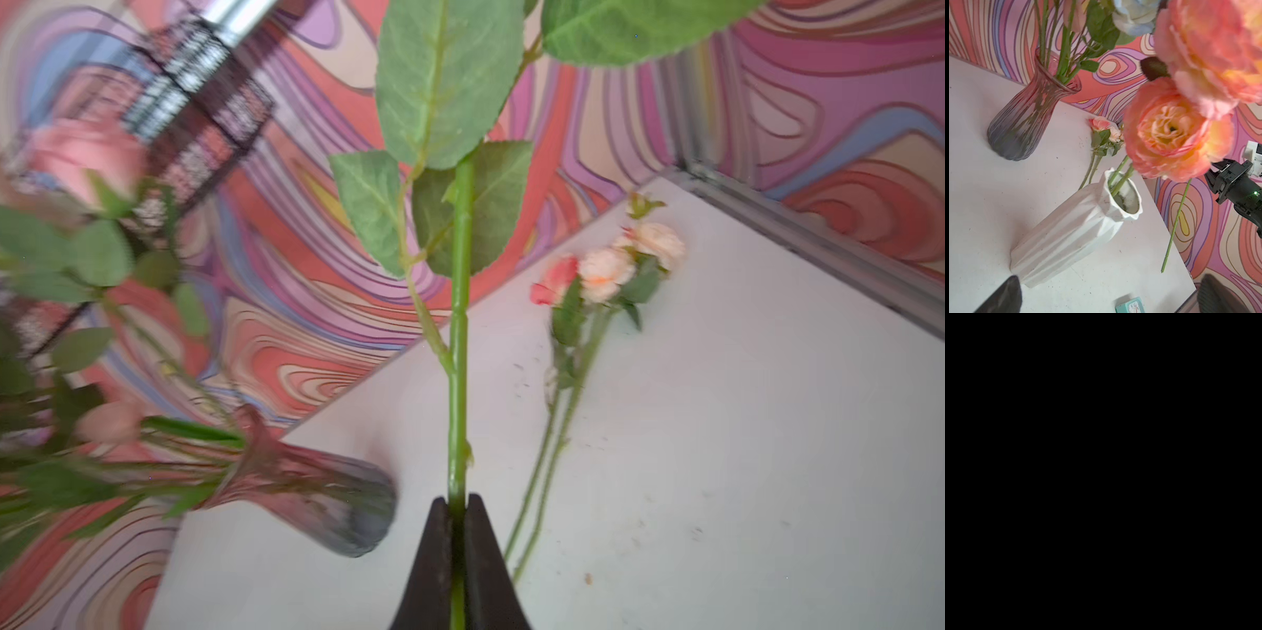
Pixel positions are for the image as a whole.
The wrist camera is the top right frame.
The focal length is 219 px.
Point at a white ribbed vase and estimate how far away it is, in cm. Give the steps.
Position in the image: (1069, 233)
Endpoints: (1057, 207), (1092, 252)
Apparent span = √((1092 − 1057)² + (252 − 207)²) = 57 px
Physical span ≈ 7.5 cm
Distance from the camera = focal length × physical span ÷ apparent span = 219 × 7.5 ÷ 57 = 28.8 cm
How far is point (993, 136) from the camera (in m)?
0.453
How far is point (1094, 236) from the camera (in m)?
0.276
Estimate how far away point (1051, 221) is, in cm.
31.6
